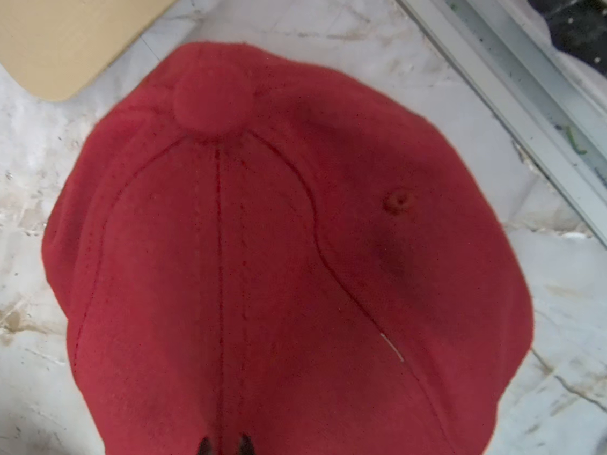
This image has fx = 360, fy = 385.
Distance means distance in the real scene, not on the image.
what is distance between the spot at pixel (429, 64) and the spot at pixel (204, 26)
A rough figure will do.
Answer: ~115mm
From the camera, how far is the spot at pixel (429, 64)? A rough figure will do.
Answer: ~187mm
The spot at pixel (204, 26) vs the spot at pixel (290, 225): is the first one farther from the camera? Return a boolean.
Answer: True
